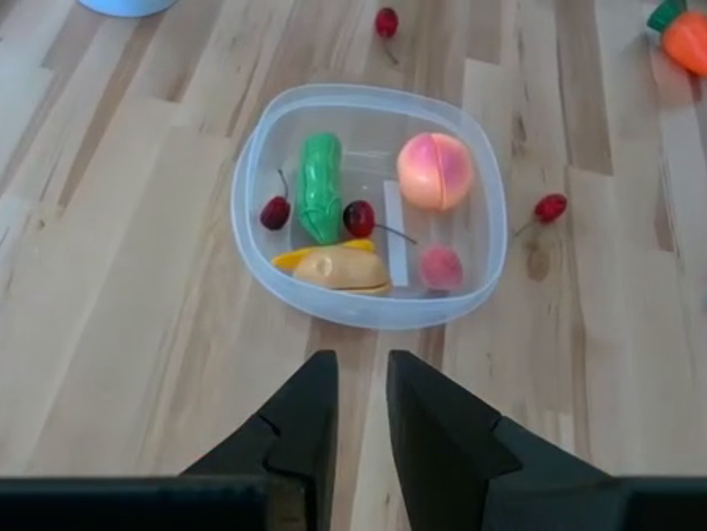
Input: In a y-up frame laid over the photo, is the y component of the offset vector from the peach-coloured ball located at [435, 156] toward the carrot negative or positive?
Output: positive
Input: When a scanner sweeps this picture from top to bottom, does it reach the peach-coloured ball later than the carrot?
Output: yes
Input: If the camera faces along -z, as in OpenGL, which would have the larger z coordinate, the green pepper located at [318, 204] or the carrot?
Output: the green pepper
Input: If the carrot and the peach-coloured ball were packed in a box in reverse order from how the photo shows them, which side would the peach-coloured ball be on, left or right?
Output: right
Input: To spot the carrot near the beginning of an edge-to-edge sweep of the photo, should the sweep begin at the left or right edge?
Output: right
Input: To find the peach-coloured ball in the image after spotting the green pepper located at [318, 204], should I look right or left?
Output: right
